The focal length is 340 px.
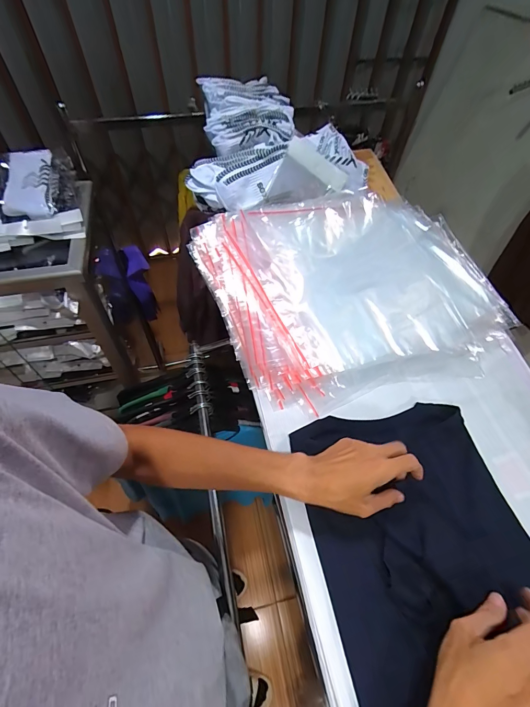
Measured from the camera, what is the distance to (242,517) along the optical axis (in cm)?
132.2

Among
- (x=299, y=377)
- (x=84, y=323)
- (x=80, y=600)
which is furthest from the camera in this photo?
(x=84, y=323)

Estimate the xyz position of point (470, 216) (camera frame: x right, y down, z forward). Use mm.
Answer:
(997, -667, 1658)

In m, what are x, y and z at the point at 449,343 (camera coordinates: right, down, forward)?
(0.324, -0.018, 0.599)

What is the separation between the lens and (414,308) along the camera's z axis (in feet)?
2.05

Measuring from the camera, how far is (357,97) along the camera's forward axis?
3.421ft

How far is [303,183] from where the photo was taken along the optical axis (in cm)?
67.0

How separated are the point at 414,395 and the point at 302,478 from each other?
0.28 meters

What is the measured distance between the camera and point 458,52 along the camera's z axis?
1379mm

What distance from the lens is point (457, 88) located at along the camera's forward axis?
1449mm

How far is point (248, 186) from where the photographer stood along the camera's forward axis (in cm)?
64.8

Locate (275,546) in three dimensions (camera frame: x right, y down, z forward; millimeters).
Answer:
(39, 729, 1290)

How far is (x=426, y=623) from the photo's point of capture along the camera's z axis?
1.209 feet

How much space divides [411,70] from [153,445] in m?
2.02

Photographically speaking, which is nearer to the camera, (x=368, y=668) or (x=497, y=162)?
(x=368, y=668)

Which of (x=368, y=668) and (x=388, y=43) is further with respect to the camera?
(x=388, y=43)

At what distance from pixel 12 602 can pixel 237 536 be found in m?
1.26

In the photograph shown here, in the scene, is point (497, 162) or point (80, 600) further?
point (497, 162)

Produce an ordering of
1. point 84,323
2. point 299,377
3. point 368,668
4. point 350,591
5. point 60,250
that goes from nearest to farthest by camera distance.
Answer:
point 368,668 → point 350,591 → point 299,377 → point 60,250 → point 84,323

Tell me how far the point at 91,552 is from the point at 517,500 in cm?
53.1

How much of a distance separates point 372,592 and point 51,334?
909mm

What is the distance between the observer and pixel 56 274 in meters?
0.69

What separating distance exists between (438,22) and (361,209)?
1431mm
